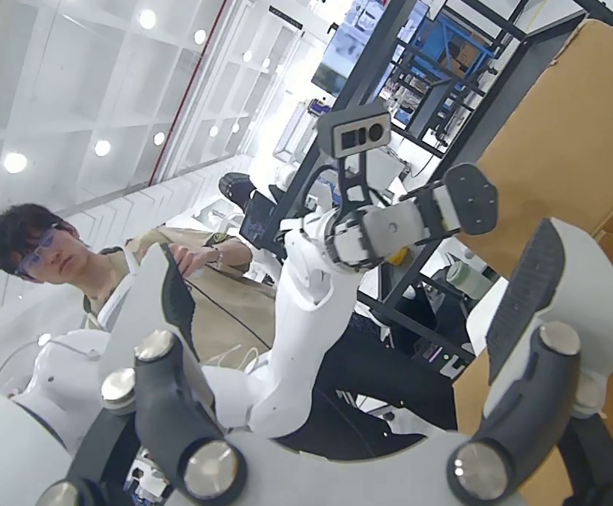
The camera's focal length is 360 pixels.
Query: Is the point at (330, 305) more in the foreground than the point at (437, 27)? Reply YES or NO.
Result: YES
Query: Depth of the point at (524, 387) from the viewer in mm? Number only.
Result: 64
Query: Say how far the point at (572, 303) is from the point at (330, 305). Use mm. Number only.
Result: 396
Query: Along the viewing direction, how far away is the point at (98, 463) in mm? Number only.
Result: 80
